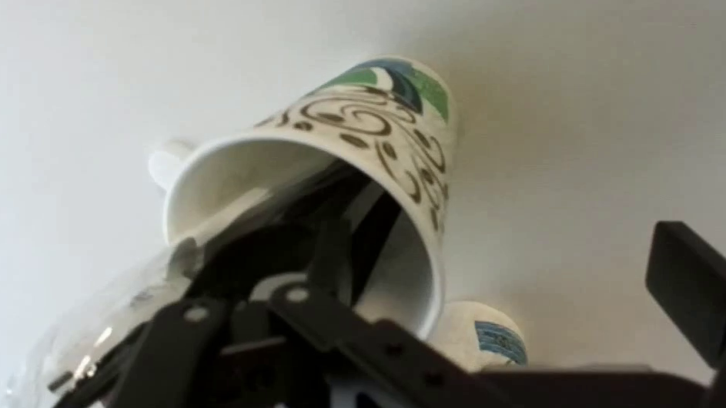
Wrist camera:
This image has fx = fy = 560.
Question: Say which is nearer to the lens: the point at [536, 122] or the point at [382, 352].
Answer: Between the point at [536, 122] and the point at [382, 352], the lens is nearest to the point at [382, 352].

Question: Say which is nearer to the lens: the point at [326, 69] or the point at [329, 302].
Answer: Between the point at [326, 69] and the point at [329, 302], the lens is nearest to the point at [329, 302].

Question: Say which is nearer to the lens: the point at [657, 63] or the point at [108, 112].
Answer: Between the point at [657, 63] and the point at [108, 112], the lens is nearest to the point at [657, 63].

